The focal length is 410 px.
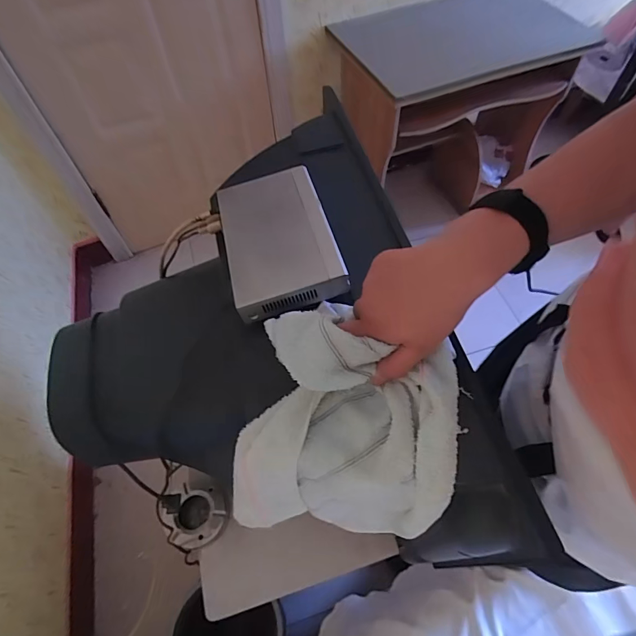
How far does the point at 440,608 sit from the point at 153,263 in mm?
1623

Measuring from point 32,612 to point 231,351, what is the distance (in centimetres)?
95.6

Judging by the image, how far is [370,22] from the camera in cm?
141.4

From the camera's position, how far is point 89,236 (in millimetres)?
1630

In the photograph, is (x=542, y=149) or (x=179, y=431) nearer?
(x=179, y=431)

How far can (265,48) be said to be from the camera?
4.851 feet

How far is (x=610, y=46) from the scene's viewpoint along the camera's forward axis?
4.901ft

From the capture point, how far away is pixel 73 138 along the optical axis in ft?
4.431

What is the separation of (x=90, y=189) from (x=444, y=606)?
1644 millimetres

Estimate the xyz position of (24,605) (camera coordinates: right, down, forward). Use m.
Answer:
(-0.643, 0.633, 0.918)

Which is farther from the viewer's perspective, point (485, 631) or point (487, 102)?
point (487, 102)

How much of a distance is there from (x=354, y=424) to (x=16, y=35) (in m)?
1.391

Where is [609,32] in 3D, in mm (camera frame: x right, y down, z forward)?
(1117, -1093, 1524)

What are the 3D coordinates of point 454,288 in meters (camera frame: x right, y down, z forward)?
(0.109, -0.023, 0.320)

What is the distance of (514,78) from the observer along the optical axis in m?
1.241

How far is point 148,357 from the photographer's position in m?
0.526

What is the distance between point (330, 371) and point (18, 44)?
1370 mm

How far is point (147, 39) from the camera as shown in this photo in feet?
4.318

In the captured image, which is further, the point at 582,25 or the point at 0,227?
the point at 582,25

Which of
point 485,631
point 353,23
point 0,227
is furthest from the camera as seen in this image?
point 353,23

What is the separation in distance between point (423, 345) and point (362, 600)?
0.790 m

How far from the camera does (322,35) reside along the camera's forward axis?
4.224ft

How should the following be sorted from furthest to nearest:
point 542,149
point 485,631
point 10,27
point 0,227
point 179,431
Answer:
1. point 542,149
2. point 0,227
3. point 10,27
4. point 485,631
5. point 179,431
